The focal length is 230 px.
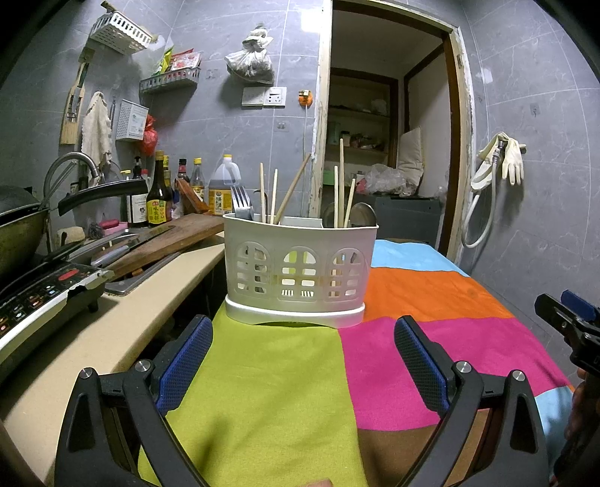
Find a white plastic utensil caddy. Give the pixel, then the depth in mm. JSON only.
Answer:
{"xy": [300, 270], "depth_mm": 252}

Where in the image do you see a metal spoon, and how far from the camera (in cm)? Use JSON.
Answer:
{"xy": [363, 215], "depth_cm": 28.2}

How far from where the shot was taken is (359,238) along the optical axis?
251mm

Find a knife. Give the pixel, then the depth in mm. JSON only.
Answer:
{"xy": [115, 254], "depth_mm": 384}

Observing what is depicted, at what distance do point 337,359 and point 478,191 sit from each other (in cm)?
95.4

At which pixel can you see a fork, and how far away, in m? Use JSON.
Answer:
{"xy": [240, 204], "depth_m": 0.291}

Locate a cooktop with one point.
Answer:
(41,296)

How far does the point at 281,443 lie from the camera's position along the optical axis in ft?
0.390

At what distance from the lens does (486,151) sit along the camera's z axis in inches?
26.96

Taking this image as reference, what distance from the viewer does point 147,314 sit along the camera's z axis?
24.4 cm

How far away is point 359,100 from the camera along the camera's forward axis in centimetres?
185.1

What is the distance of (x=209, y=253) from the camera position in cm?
48.2

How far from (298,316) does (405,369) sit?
0.138 m

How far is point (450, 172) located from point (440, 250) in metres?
0.409

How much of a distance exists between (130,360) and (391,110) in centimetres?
242.7

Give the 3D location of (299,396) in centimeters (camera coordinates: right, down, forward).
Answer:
(-0.1, 12.1, 16.7)

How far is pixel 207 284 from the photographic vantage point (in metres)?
0.453

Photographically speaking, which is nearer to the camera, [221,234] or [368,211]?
[368,211]

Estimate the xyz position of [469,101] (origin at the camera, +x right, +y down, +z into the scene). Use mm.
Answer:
(818, -739, 707)

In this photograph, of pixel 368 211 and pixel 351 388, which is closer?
pixel 351 388

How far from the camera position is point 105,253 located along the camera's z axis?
423 millimetres

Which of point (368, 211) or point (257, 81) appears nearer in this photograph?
point (368, 211)

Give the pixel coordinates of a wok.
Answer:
[18,225]
